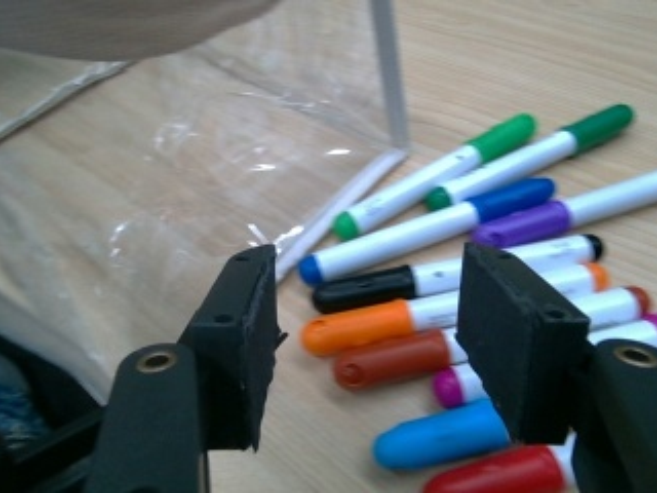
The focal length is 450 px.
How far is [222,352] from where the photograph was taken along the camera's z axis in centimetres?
7.0

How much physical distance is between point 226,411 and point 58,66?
1.305ft

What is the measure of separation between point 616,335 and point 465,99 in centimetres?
17.8

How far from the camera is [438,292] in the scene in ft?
0.642

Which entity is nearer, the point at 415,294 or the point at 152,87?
the point at 415,294

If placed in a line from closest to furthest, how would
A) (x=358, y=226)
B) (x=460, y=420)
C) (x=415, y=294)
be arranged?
1. (x=460, y=420)
2. (x=415, y=294)
3. (x=358, y=226)

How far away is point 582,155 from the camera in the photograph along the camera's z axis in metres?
0.250

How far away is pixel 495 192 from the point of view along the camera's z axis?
22.4 cm

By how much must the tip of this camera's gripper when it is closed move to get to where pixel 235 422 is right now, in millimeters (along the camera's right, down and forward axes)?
(-25, 22, -40)

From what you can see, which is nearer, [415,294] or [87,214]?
[415,294]

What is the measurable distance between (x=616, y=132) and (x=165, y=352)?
272mm

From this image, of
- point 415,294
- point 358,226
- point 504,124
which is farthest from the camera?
point 504,124

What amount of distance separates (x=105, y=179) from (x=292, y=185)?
0.119m

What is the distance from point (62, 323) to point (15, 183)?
0.123m

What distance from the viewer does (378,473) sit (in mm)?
166

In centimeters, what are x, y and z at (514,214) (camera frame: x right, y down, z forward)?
(9.0, -1.5, 21.5)

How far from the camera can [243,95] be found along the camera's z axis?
0.315 m

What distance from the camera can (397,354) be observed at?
0.177 meters

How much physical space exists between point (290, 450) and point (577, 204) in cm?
17.3

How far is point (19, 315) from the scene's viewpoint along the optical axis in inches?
8.77

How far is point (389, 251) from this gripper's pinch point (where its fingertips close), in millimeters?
103

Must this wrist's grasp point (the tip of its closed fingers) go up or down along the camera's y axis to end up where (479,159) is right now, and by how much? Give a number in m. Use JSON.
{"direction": "up", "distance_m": 0.053}

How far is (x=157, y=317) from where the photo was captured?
215 millimetres

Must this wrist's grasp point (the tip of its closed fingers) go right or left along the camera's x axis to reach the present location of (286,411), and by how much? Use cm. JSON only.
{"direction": "left", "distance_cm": 2.7}

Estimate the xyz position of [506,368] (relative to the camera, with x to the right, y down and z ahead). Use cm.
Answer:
(3.1, 2.2, 7.8)

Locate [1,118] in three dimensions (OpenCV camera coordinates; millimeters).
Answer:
(-240, -94, 326)

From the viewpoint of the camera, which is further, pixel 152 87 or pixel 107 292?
pixel 152 87
